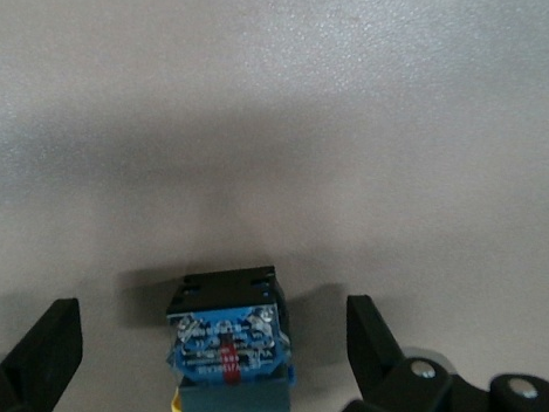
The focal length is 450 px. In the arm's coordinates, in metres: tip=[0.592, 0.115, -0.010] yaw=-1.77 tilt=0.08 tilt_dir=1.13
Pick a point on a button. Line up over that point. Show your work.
Button: at (224, 331)
Going straight down, the gripper lands at: (213, 304)
Gap right in the picture ≈ 0.007 m
Gap up in the picture ≈ 0.006 m (measured in the arm's xy plane; from this camera angle, the point appears below the landing spot)
Picture right, in the arm's axes = (cos(yaw), sin(yaw)) = (cos(-1.77), sin(-1.77)) = (-0.198, -0.980)
Picture up, in the arm's axes = (-sin(yaw), cos(yaw)) = (0.980, -0.198)
Move = gap right * picture right + gap up * picture up = 0.007 * (-0.198, -0.980) + 0.006 * (0.980, -0.198) = (0.004, -0.008) m
New position = tip + move = (0.592, 0.115) + (0.004, -0.008) = (0.596, 0.107) m
Distance to move = sqrt(0.004^2 + (-0.008)^2) = 0.009 m
Lined up before moving (within 0.02 m)? 0.009 < 0.02, so yes
